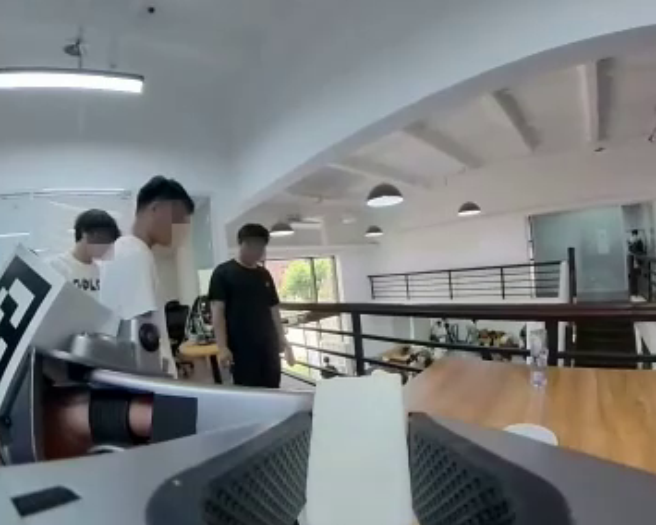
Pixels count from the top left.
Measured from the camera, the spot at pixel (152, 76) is 262 cm away.
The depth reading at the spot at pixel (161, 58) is 242 cm.
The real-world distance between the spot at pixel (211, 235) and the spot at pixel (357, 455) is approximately 364 cm.
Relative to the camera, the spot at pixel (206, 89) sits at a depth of 308 cm.
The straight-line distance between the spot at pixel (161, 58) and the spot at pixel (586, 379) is 409 cm.
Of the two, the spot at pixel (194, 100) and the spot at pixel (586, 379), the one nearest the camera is the spot at pixel (586, 379).
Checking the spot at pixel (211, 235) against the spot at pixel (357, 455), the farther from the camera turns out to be the spot at pixel (211, 235).
